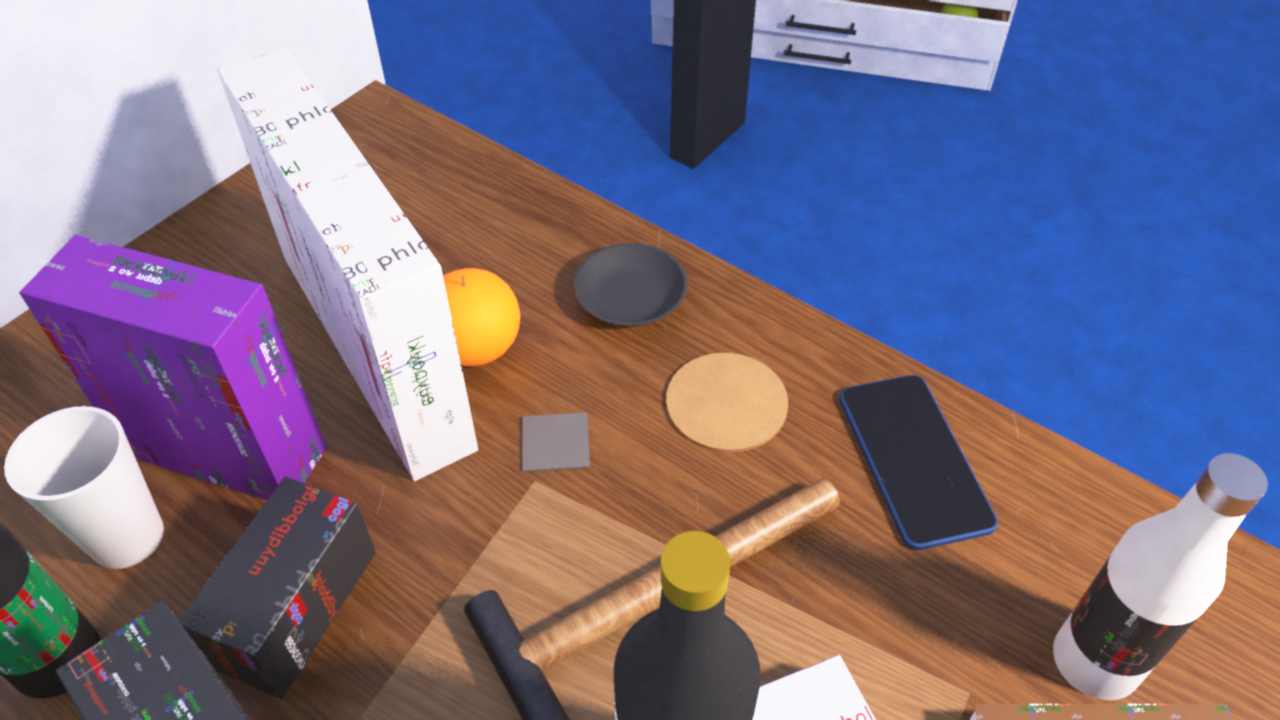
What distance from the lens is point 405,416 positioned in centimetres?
78.9

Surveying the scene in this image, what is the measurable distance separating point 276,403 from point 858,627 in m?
0.449

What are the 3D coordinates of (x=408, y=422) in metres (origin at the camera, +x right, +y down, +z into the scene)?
(-0.171, 0.046, 0.795)

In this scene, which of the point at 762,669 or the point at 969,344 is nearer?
the point at 762,669

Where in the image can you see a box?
(180, 363)

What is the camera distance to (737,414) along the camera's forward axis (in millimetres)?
886

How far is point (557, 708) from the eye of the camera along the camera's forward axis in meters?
0.708

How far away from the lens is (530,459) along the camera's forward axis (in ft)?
2.820

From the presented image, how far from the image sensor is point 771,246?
2.032 metres

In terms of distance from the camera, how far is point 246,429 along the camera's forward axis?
0.758 metres

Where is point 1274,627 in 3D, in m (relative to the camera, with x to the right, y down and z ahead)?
(0.454, 0.191, 0.770)

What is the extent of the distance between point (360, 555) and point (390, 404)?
0.372 ft

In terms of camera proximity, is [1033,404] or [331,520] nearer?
[331,520]

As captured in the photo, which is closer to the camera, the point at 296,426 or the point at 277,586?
the point at 277,586

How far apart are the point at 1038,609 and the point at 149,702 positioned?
586 mm

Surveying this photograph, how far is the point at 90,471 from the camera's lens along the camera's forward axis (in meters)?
0.793

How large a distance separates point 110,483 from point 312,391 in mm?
206

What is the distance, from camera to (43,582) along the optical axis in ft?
2.258
